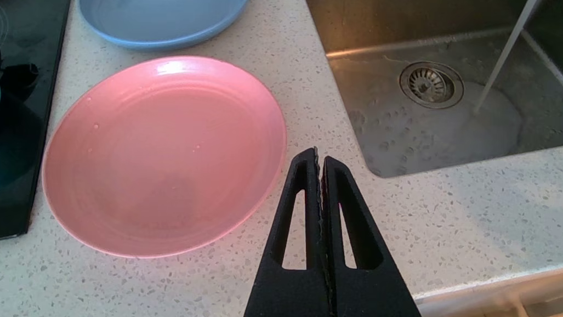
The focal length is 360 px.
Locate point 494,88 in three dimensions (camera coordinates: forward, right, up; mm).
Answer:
(677, 401, 131)

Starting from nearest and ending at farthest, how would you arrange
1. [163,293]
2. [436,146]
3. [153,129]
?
[163,293]
[153,129]
[436,146]

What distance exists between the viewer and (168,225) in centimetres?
28.2

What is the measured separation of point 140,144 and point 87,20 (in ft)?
0.548

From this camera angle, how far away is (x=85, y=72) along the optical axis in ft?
1.245

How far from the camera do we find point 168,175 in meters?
0.307

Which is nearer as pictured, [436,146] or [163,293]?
[163,293]

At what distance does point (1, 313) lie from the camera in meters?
0.251

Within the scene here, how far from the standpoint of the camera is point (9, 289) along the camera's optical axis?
0.261m

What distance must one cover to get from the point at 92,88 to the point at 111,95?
0.055ft

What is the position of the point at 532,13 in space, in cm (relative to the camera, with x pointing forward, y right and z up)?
(72.8, 50.4, 28.9)

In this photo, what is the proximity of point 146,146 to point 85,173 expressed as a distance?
0.177ft

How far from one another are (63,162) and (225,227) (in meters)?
0.152

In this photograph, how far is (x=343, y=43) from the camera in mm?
706

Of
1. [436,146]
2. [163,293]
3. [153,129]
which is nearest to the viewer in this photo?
[163,293]

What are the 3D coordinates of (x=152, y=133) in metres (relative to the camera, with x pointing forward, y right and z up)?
(0.329, -0.117, 0.022)

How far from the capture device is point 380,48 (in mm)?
729

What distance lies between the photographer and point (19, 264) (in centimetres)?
27.1

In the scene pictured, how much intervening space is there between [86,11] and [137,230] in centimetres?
26.8

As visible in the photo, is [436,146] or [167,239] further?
[436,146]

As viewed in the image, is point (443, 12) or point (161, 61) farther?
point (443, 12)

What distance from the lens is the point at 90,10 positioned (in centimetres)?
40.7

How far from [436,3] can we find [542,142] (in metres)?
0.311
